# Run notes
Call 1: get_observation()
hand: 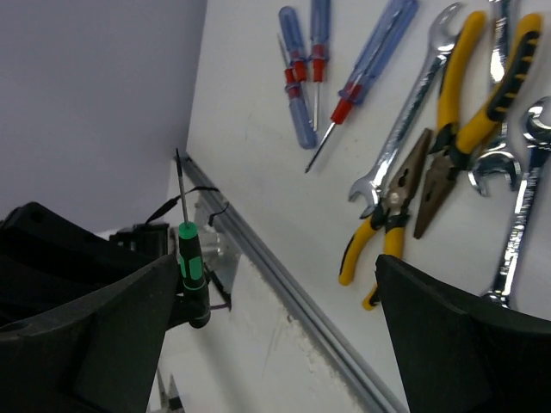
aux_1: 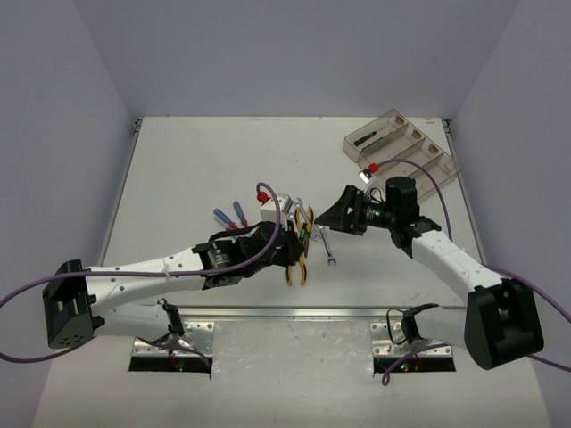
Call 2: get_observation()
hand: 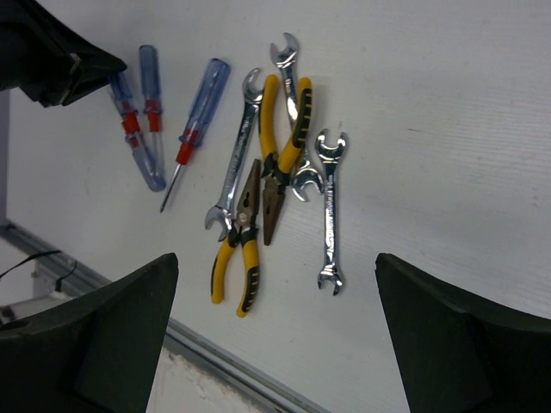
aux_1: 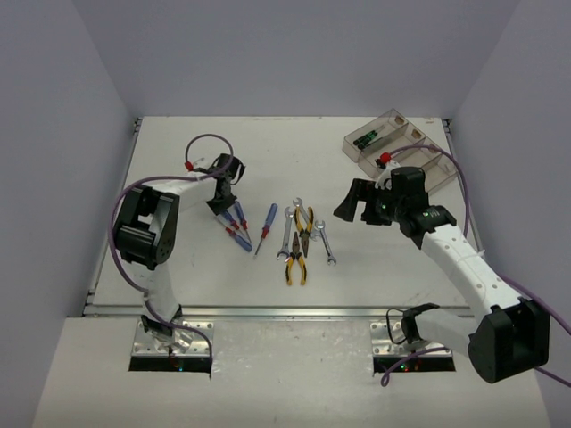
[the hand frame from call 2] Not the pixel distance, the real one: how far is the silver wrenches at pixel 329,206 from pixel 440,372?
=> 221 mm
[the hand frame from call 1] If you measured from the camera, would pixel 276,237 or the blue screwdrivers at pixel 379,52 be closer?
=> the blue screwdrivers at pixel 379,52
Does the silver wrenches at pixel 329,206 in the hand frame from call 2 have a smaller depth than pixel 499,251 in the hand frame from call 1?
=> no
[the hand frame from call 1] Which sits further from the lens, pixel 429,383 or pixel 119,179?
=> pixel 119,179
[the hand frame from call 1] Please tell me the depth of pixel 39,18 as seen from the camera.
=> 566 mm
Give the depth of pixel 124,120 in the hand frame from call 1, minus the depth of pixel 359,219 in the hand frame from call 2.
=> 408 mm
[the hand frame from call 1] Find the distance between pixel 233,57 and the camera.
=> 547 mm
